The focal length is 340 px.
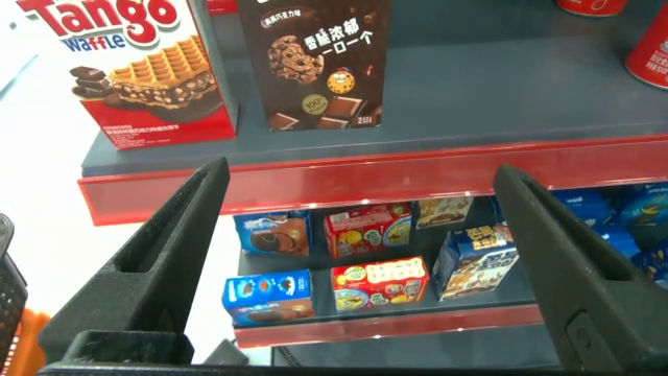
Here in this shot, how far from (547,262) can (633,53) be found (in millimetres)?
278

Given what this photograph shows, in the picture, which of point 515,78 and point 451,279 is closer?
point 515,78

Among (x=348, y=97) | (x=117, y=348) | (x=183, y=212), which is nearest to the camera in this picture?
(x=117, y=348)

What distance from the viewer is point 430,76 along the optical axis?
0.279 metres

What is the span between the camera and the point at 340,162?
23.6 centimetres

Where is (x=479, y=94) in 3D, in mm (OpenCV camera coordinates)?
(113, -76, 264)

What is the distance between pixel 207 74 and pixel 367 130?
0.112m

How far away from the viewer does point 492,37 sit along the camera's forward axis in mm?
311

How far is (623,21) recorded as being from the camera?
31.8 cm

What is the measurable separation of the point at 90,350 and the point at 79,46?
193 millimetres

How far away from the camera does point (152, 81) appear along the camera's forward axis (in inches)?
8.17

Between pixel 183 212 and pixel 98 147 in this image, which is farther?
pixel 98 147

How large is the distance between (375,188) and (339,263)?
35.2 centimetres

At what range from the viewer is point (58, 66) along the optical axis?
7.68 inches

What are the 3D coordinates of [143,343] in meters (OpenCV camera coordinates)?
(-0.037, 0.029, 0.067)

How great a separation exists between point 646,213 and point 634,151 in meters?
0.422

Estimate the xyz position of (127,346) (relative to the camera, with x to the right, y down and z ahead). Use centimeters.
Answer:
(-3.9, 2.9, 6.4)

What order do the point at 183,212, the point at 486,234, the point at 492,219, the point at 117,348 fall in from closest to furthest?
the point at 117,348, the point at 183,212, the point at 486,234, the point at 492,219

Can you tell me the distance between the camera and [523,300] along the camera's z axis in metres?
0.526

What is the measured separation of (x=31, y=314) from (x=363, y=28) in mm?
371

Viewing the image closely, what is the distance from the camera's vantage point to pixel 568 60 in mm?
286

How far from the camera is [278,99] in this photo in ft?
0.738

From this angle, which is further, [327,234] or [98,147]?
[327,234]
